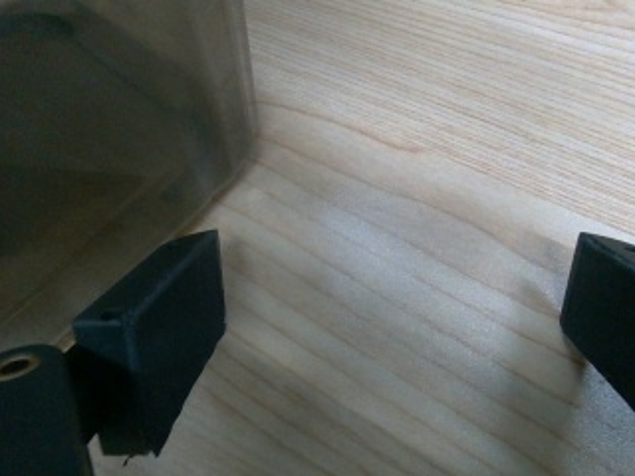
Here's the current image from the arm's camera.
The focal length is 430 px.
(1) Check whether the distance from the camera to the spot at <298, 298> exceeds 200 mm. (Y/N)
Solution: N
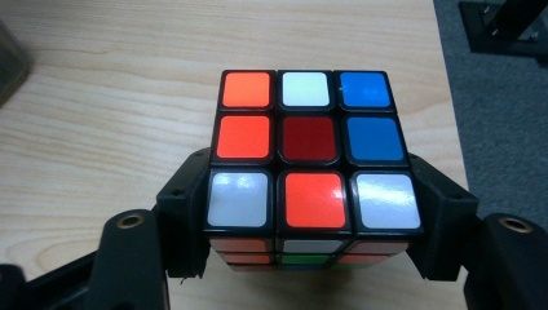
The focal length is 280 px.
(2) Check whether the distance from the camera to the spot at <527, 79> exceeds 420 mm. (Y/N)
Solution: Y
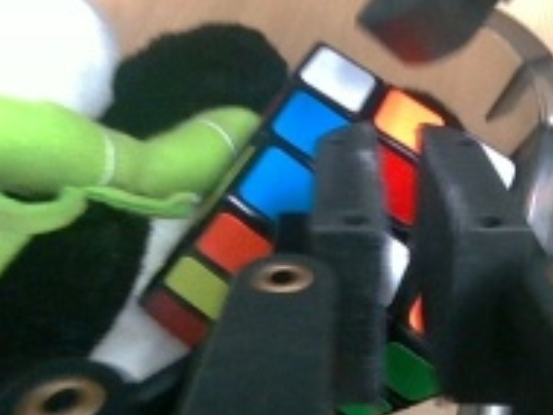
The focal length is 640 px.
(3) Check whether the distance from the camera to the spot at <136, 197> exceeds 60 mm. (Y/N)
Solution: Y
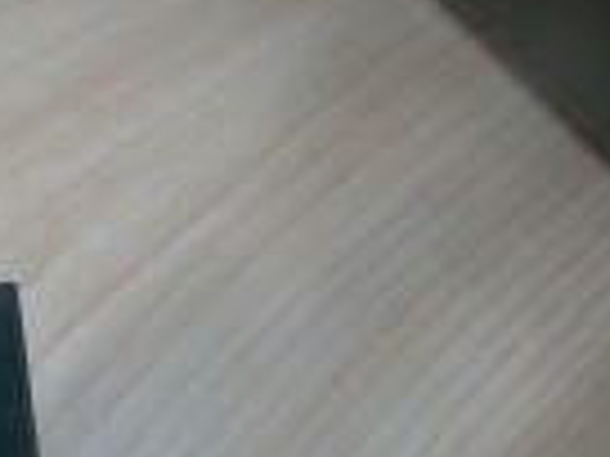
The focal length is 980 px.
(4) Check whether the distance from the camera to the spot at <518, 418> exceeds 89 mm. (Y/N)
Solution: Y
